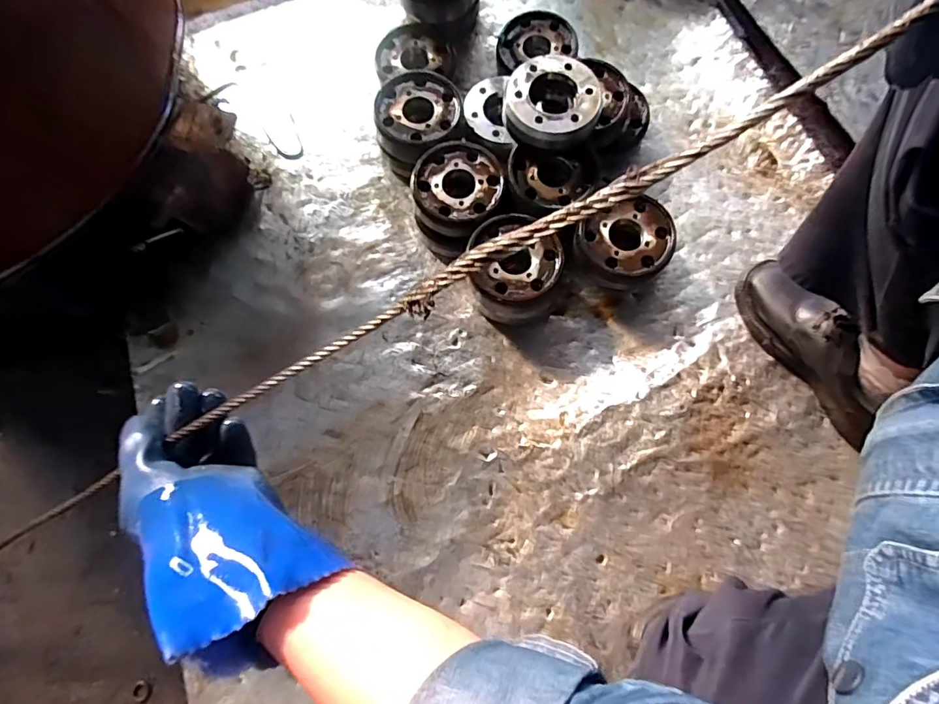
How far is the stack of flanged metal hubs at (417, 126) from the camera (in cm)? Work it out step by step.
Edges: (408, 71), (408, 181)
True size ~ 15.6 cm
Size in pixels = 181 - 71 = 110 px
Focal length ~ 490 px
Distance = focal length * true size / size in pixels = 490 * 15.6 / 110 = 69.5 cm
